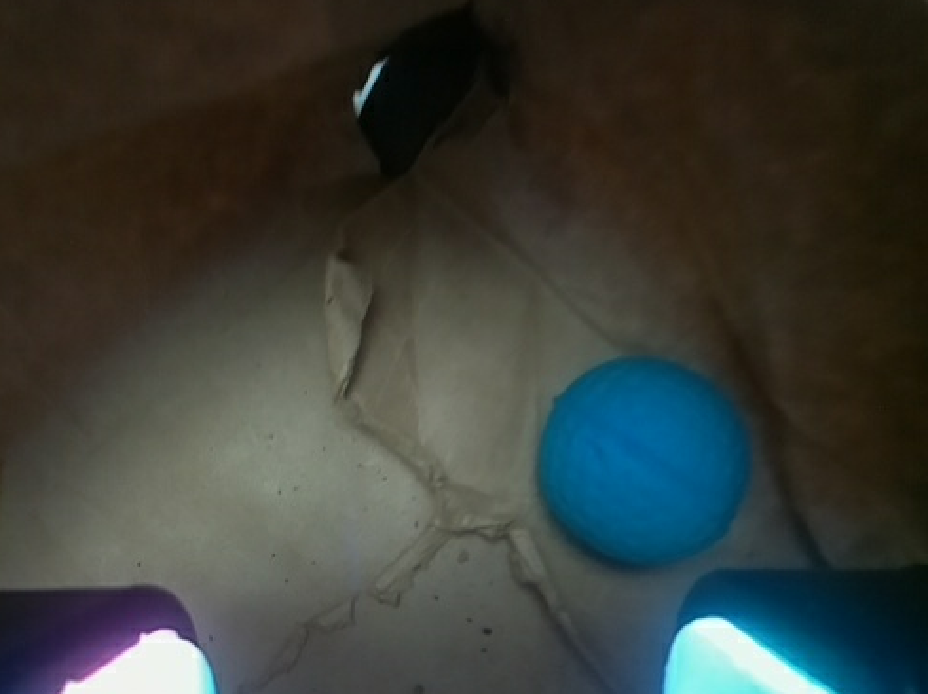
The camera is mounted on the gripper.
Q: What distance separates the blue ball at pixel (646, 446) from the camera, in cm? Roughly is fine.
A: 12 cm
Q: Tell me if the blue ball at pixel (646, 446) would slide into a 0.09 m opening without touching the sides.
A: Yep
